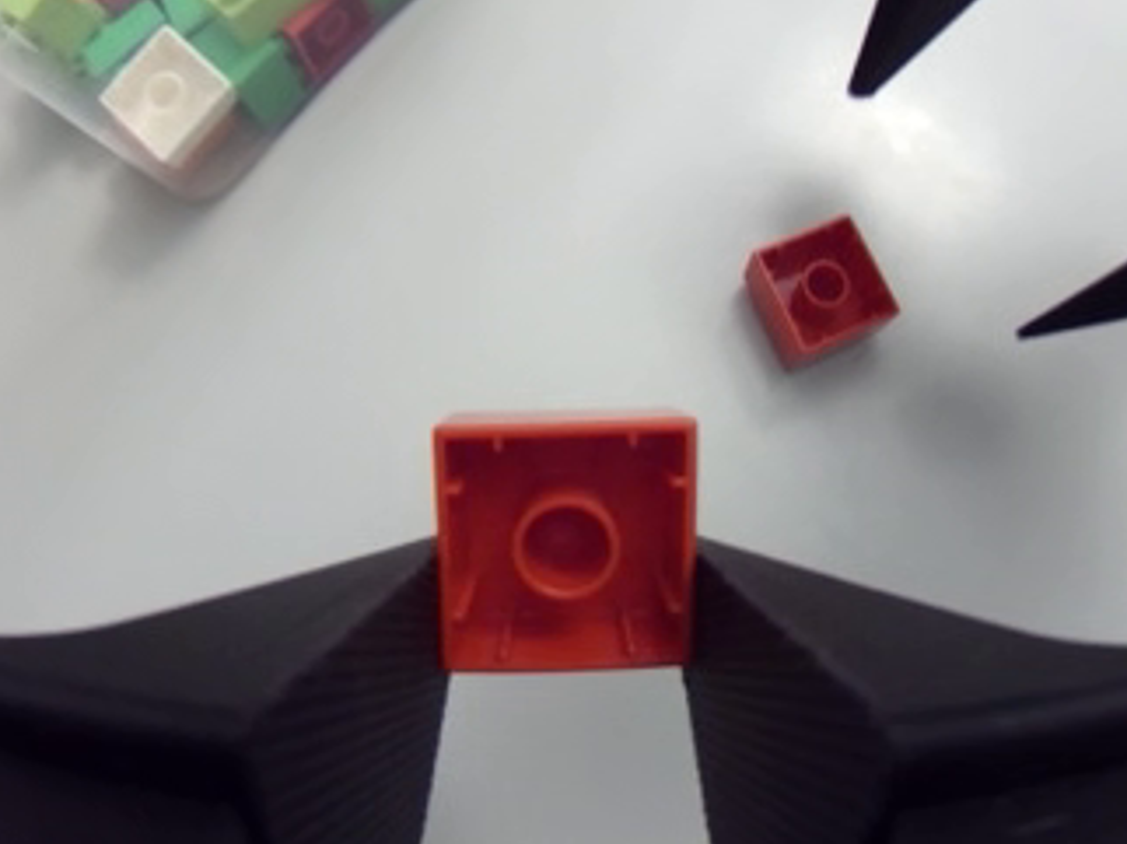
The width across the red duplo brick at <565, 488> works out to 0.031 m.
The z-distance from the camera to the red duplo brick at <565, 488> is 0.096 m.
